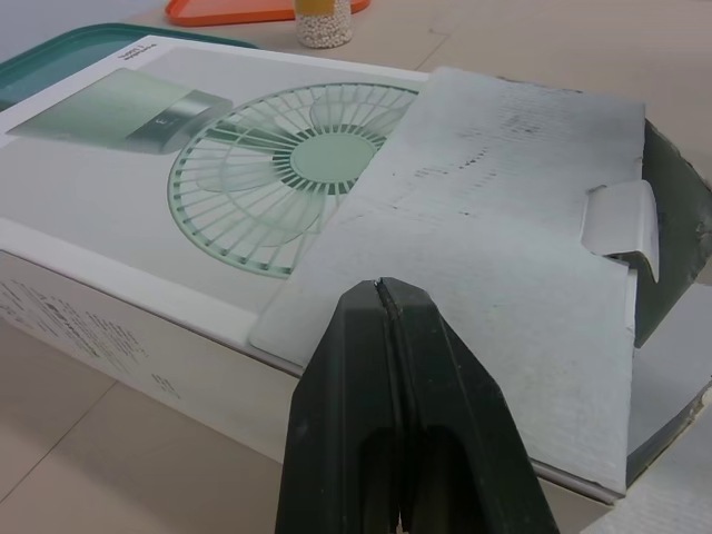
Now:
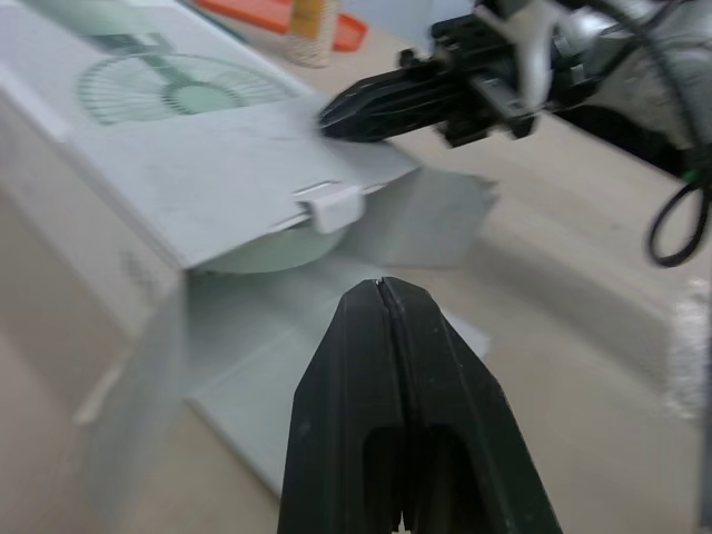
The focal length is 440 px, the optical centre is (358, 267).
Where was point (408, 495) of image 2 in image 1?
on the gripper
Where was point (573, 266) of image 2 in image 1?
out of view
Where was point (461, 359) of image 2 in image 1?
on the gripper
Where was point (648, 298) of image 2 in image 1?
out of view
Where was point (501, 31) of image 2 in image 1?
out of view
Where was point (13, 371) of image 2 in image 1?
out of view
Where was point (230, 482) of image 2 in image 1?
out of view
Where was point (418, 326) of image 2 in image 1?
on the gripper
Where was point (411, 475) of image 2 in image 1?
on the gripper
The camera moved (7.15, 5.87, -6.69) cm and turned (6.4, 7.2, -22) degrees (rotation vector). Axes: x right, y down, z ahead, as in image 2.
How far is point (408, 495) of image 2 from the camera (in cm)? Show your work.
In image 1: it moves with the camera, so can't triangulate
Estimated depth ≈ 6.3 cm
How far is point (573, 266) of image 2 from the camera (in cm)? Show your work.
In image 1: out of view, so can't triangulate
Estimated depth ≈ 38.3 cm
